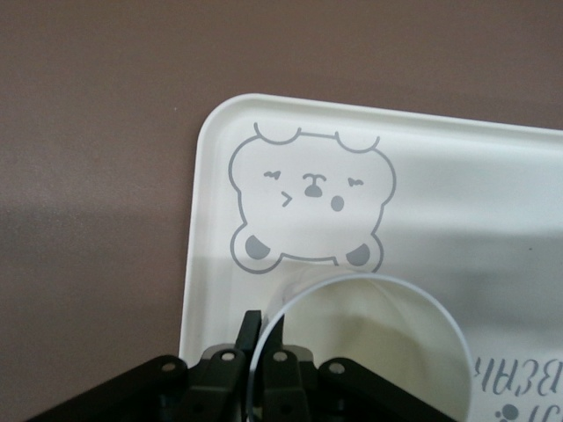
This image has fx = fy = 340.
### Estimate how far the white cup @ (386,352) lies from point (218,140) in the physical scene. In mm, please. Number only.
153

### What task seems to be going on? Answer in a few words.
Gripping a cup over a tray

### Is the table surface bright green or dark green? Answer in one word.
Brown

### In this picture, how far from the camera is the white cup @ (386,352) (mm)? Number only.
184

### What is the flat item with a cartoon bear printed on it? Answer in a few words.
A white tray

